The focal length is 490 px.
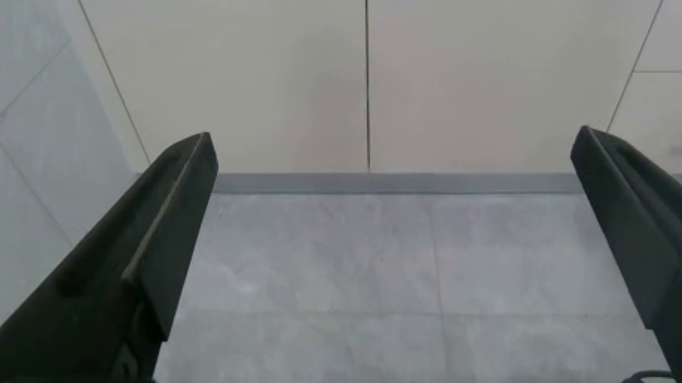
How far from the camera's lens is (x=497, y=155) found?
0.857 metres

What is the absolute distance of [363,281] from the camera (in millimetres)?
870

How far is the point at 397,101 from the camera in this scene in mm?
774

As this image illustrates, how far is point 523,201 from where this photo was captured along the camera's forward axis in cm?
99.1

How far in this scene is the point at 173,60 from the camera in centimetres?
73.2

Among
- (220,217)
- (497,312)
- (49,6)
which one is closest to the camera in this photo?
(49,6)

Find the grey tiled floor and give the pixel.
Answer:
[393,281]

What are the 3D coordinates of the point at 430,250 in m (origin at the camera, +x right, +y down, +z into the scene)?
(0.169, 0.109, 0.913)

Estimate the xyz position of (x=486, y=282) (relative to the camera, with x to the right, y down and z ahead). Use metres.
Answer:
(0.260, 0.161, 0.855)

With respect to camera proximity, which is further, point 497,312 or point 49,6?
point 497,312

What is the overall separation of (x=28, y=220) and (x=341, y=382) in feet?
1.594

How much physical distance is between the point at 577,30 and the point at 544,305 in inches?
17.79

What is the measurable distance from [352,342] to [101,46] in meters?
0.598

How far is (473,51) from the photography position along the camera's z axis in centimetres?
69.8

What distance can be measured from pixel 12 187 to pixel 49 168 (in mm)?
72

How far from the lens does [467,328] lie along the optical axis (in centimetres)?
79.3

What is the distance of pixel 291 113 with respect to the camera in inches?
31.53

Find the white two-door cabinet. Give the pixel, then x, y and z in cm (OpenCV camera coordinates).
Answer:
(357, 28), at (2.4, -23.5, 67.9)

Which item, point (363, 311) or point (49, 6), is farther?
point (363, 311)
